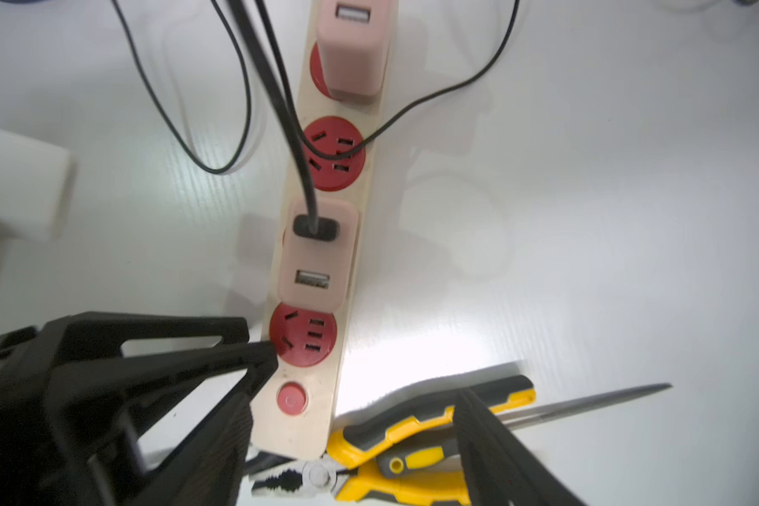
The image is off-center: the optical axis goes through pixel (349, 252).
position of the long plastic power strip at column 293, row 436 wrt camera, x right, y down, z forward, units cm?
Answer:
[-3.2, 10.0, 16.2]
